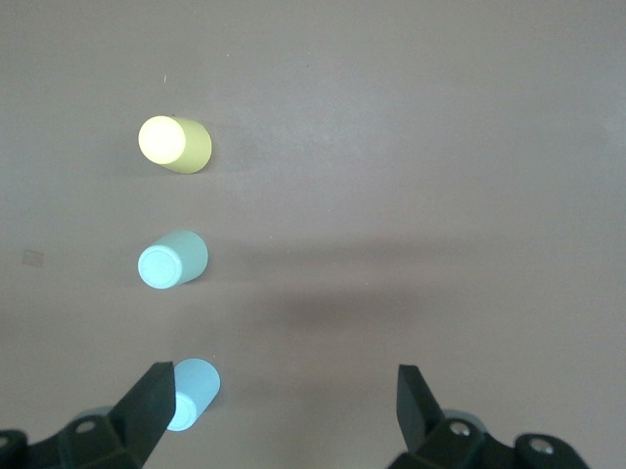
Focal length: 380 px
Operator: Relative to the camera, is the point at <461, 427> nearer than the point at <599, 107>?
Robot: yes
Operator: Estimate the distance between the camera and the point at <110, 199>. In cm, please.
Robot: 54.2
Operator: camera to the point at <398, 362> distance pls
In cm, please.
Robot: 57.0
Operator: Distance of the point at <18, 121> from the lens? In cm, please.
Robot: 52.8
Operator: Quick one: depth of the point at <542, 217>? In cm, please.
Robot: 53.9
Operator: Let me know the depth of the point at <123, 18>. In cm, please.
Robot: 50.8
